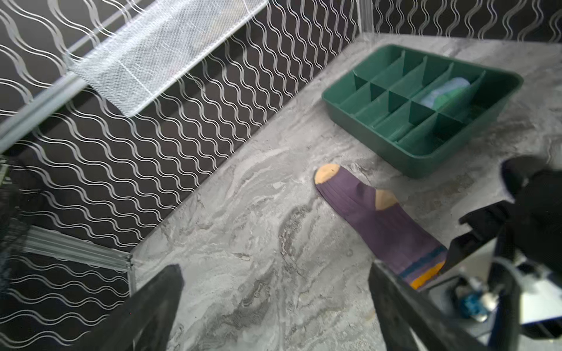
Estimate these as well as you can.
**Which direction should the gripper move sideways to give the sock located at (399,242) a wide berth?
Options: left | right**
left

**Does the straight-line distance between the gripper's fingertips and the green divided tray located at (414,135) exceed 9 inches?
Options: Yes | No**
Yes

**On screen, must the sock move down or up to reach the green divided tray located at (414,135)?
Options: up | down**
up

